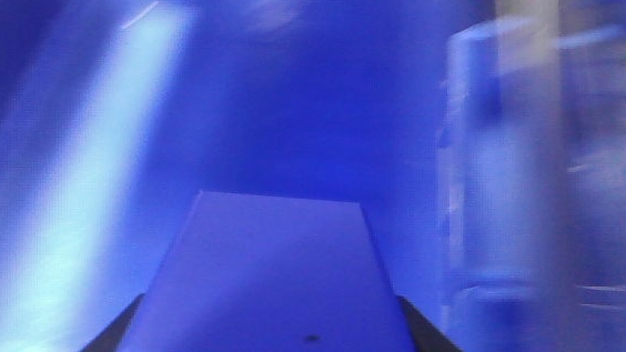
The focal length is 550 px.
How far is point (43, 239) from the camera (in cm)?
41.2
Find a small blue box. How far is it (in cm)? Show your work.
Pixel: (271, 318)
Opposite edges: (123, 337), (411, 337)
Size in pixels = 411 - 123 = 288 px
True size ≈ 4.5 cm
Depth = focal length * true size / size in pixels = 550 * 4.5 / 288 = 8.6 cm
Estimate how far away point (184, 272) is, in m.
0.105
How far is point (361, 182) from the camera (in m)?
0.403
